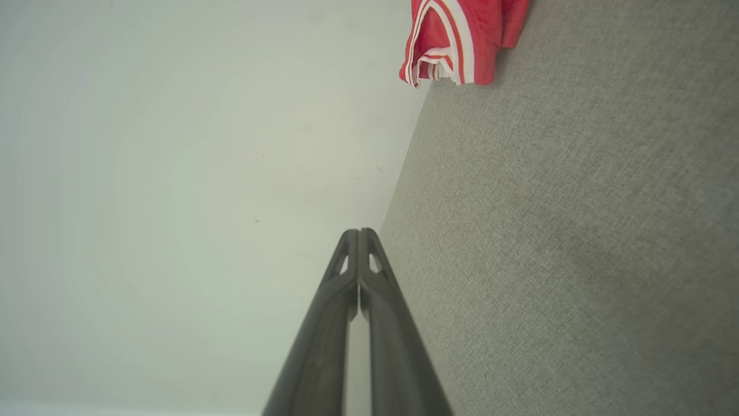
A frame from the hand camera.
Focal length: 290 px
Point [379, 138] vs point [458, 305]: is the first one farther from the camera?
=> Yes
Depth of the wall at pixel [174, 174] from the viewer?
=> 573mm
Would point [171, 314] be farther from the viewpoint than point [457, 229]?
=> Yes
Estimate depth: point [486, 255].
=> 214mm
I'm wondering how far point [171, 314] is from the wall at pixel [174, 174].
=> 358mm
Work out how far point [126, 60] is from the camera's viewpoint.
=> 465mm
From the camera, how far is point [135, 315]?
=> 694mm
